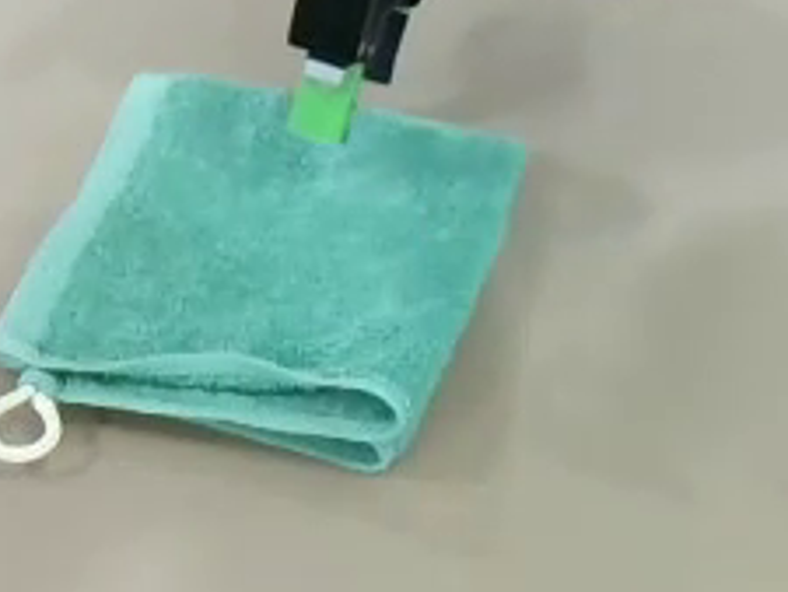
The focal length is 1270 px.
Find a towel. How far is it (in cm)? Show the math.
Position in the image: (250, 281)
Opposite edges: (61, 222), (471, 312)
Size in the image = sqrt((471 - 61)**2 + (312 - 222)**2) = 420 px
Physical size ~ 17.5 cm
Depth = focal length * physical size / size in the image = 1270 * 17.5 / 420 = 52.9 cm
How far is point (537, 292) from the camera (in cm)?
52.3
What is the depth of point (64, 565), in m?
0.429
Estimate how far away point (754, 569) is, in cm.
45.2
